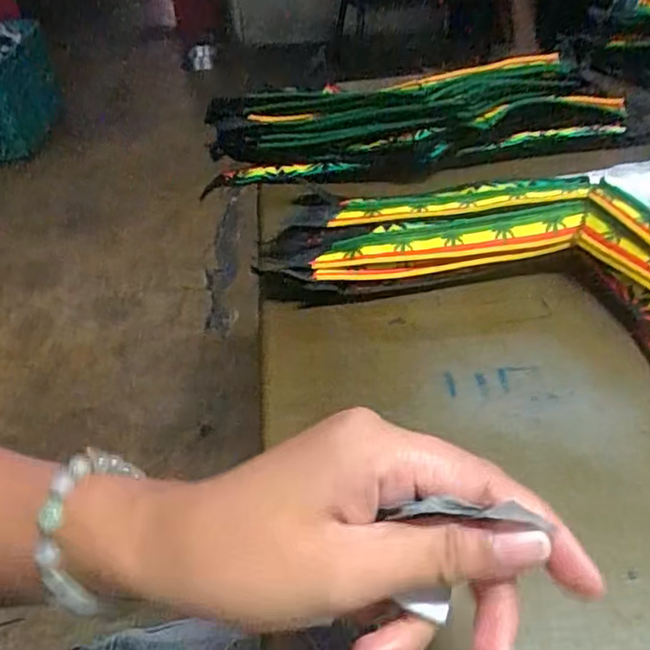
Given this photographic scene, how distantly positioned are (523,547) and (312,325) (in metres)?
0.257

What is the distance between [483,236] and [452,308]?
0.163ft

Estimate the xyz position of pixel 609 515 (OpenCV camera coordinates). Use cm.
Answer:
(12.9, 8.6, 27.9)

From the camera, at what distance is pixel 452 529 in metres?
0.177

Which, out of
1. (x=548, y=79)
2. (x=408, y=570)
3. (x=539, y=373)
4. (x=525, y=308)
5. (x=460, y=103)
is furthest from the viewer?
(x=548, y=79)

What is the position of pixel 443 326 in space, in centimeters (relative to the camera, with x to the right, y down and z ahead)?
(7.3, 0.1, 37.8)

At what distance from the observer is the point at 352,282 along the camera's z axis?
38.8 centimetres

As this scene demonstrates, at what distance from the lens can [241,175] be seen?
528 millimetres

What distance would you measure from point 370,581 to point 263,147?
429mm

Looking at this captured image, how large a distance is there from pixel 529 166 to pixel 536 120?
3.8 centimetres

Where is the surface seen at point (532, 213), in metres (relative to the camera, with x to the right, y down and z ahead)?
(0.132, -0.071, 0.392)

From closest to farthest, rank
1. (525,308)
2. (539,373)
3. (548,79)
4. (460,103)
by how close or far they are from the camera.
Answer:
(539,373)
(525,308)
(460,103)
(548,79)

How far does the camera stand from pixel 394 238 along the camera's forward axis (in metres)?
0.395

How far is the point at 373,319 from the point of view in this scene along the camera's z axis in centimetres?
40.2

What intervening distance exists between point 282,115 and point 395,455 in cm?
40.9

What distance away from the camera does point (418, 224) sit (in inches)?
15.87

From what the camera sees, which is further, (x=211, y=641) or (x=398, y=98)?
(x=398, y=98)

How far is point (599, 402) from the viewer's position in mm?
327

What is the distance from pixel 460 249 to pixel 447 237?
11mm

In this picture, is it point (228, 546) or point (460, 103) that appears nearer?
point (228, 546)

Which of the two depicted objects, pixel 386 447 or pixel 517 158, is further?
pixel 517 158

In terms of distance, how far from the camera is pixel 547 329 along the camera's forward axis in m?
0.371

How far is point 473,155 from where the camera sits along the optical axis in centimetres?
49.8
